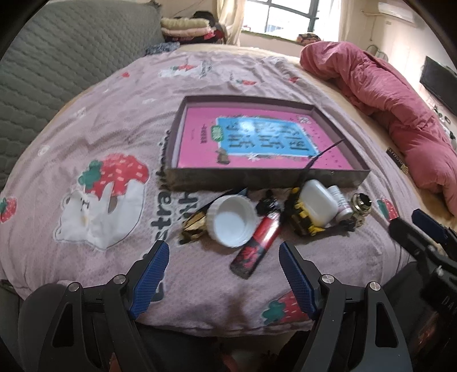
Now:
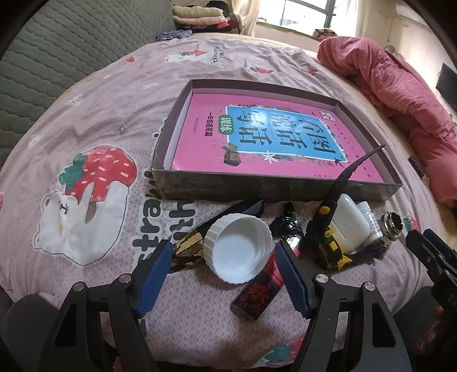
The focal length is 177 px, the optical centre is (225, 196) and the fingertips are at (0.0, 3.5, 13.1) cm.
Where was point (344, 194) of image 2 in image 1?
[313, 180]
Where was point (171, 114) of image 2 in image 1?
[173, 127]
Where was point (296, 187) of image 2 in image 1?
[275, 177]
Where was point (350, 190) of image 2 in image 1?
[320, 177]
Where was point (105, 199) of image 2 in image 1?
[125, 193]
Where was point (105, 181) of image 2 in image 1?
[122, 180]
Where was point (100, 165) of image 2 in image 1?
[116, 168]
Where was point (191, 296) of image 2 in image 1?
[199, 260]
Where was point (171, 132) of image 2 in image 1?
[174, 141]
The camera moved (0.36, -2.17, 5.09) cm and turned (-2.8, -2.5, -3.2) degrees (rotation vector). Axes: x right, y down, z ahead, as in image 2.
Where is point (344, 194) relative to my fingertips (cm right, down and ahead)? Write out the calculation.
Same point in image 1: (313, 180)
Lens distortion: too large to triangulate
Depth ≈ 14.6 cm
Right of the camera ≈ 11.7 cm
Down from the camera ≈ -0.2 cm
Offset = (right, down, depth) − fingertips = (11.7, -0.2, 14.6) − (0.0, 3.5, 13.1) = (11.7, -3.7, 1.5) cm
Would the fingertips close on that exact spot? no
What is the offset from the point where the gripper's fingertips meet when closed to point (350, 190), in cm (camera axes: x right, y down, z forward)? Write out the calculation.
Same point in image 1: (320, 177)
Lens distortion: too large to triangulate
Depth ≈ 15.1 cm
Right of the camera ≈ 13.0 cm
Down from the camera ≈ -0.6 cm
Offset = (right, down, depth) − fingertips = (13.0, -0.6, 15.1) − (0.0, 3.5, 13.1) = (13.0, -4.1, 2.0) cm
Would the fingertips close on that exact spot? no
